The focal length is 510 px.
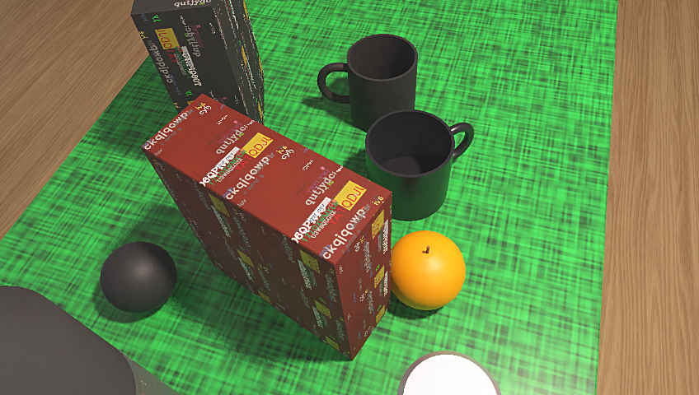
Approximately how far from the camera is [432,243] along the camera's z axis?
0.440 m

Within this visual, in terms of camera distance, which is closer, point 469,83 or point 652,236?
point 469,83

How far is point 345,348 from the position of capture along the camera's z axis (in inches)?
16.94

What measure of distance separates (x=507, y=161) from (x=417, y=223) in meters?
0.131

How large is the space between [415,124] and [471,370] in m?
0.278

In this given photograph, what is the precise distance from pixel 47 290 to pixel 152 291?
14.2 cm

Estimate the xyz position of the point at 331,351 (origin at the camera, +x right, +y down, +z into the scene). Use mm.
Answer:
(-16, 139, 457)

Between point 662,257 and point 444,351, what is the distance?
1097 millimetres

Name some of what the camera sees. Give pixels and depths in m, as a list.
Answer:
- ball [138,277]: 0.443 m
- box [281,220]: 0.315 m
- mug [376,64]: 0.603 m

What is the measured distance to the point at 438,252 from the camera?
1.423ft

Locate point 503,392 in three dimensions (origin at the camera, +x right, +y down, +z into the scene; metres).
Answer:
(0.130, 0.166, 0.428)

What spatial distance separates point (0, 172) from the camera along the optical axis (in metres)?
1.472

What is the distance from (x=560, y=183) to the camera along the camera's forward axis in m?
0.545

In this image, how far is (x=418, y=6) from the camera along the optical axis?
0.733m

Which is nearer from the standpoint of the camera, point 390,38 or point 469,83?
point 390,38

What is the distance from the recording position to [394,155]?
0.568 m

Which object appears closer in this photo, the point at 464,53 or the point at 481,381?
the point at 481,381

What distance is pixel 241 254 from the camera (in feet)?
1.340
